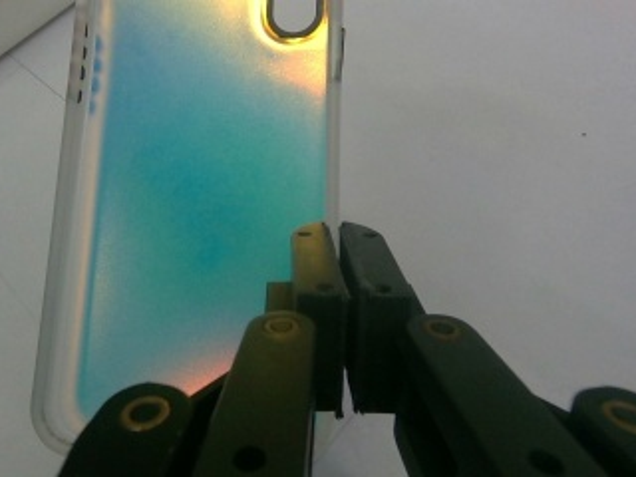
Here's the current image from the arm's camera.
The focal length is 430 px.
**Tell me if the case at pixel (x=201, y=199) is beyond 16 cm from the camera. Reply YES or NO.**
NO

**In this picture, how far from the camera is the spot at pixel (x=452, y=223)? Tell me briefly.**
Looks like 19.8 cm.

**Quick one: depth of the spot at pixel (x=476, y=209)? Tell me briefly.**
I'd say 20.0 cm.

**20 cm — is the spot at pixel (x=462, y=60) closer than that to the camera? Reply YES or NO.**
NO

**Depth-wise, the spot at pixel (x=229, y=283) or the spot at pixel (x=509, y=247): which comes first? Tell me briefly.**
The spot at pixel (x=229, y=283) is closer.

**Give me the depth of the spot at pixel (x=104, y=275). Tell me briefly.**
Somewhere near 9.7 cm.

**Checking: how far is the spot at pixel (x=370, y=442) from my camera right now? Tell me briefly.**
Its depth is about 16.4 cm.

